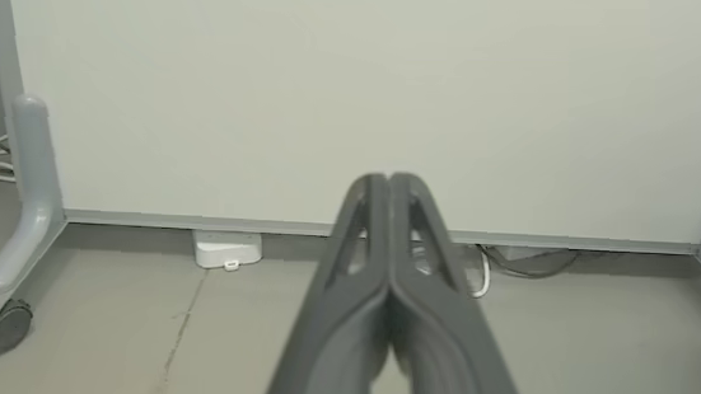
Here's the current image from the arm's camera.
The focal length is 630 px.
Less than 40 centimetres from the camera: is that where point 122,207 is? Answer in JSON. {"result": false}
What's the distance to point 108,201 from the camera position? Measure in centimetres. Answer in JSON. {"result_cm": 87.7}
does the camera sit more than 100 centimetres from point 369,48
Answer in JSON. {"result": false}
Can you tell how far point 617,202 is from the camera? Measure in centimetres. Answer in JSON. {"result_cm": 85.9}
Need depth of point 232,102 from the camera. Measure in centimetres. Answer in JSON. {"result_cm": 79.3}
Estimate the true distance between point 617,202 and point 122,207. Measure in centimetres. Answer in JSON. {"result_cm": 69.1}
